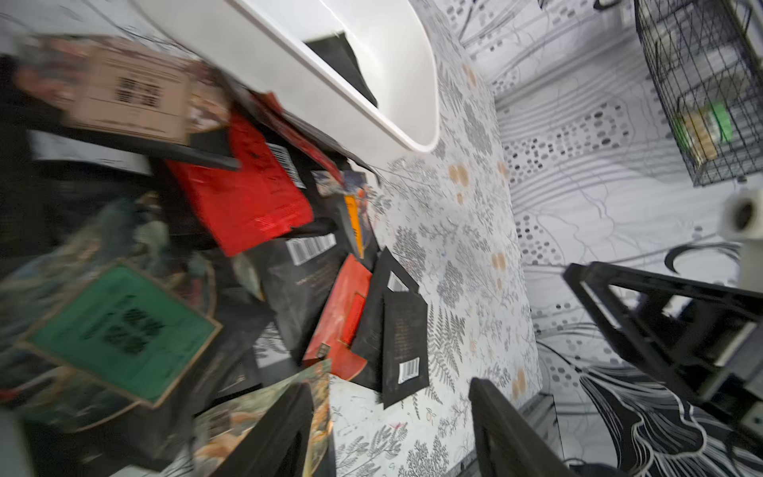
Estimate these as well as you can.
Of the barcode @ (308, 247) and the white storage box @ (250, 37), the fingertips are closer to the barcode.
